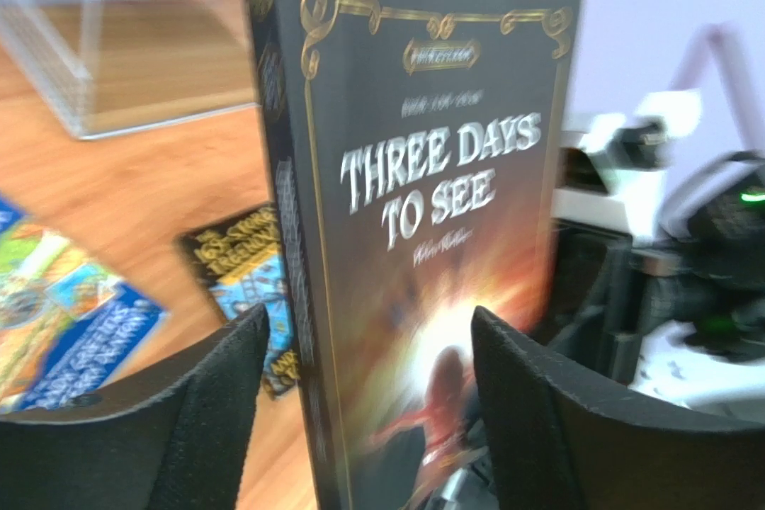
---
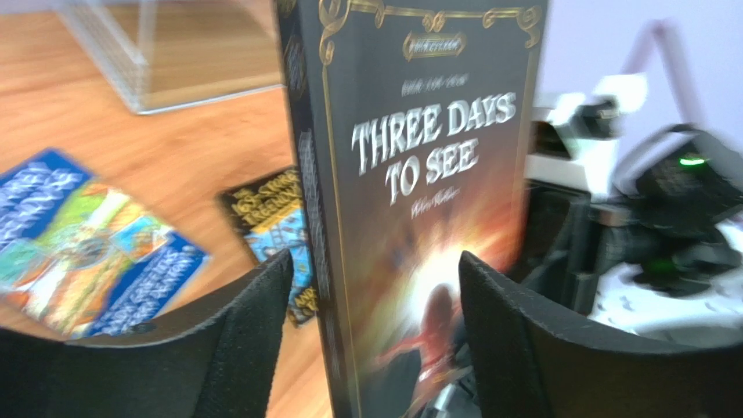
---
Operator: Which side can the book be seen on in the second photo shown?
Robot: left
